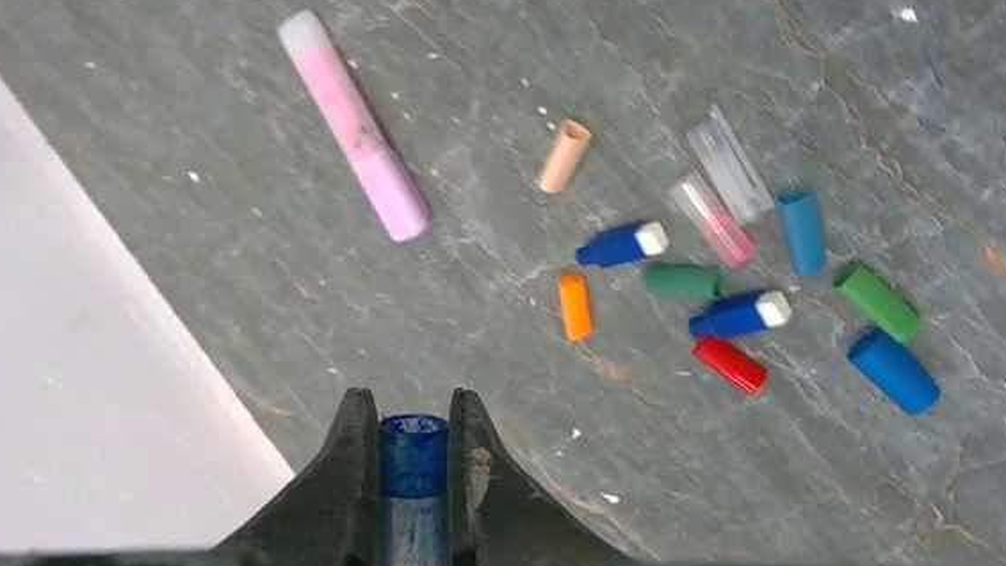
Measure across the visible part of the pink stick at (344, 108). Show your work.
Actual size ~ 11.6 cm
Edges: (292, 17), (416, 235)
Size in pixels = sqrt((416 - 292)**2 + (235 - 17)**2) = 251 px
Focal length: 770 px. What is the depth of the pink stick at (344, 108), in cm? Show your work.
Depth = focal length * actual size / size in pixels = 770 * 11.6 / 251 = 35.6 cm
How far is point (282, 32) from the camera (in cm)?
35.9
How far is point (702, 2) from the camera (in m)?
0.258
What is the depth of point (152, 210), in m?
0.552
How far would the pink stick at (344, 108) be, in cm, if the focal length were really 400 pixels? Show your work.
Depth = focal length * actual size / size in pixels = 400 * 11.6 / 251 = 18.5 cm
